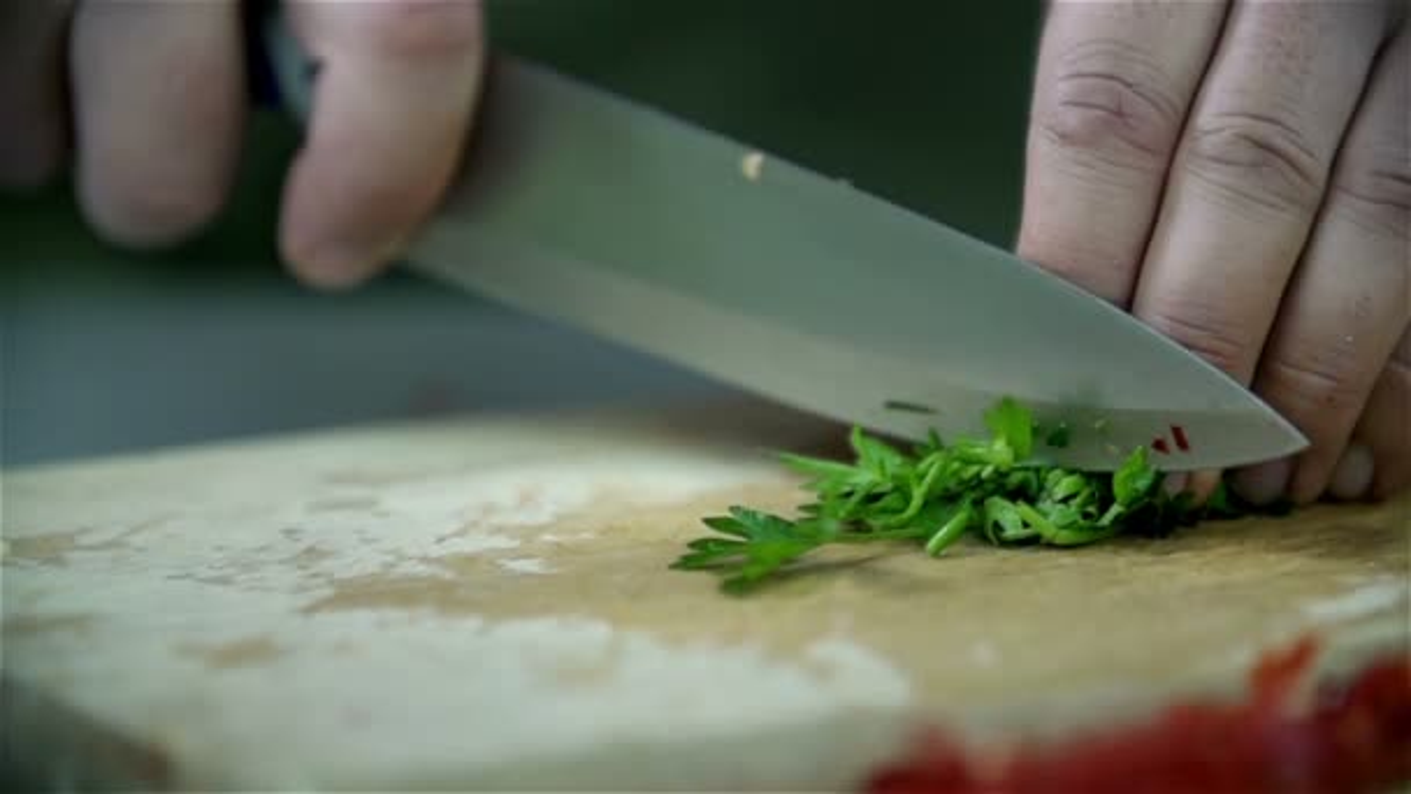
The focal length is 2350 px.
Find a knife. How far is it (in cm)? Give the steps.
Pixel: (799, 282)
Edges: (270, 68), (1300, 449)
Span in pixels = sqrt((1300 - 270)**2 + (449 - 68)**2) = 1098 px
Actual span ~ 18.0 cm
Depth = focal length * actual span / span in pixels = 2350 * 18.0 / 1098 = 38.5 cm
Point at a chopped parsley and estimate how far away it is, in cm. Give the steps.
Pixel: (948, 502)
Edges: (688, 544), (1249, 507)
Span in pixels = sqrt((1249 - 688)**2 + (544 - 507)**2) = 562 px
Actual span ~ 8.0 cm
Depth = focal length * actual span / span in pixels = 2350 * 8.0 / 562 = 33.5 cm
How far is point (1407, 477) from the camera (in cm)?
36.8
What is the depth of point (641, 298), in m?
0.409
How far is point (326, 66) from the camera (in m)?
0.410
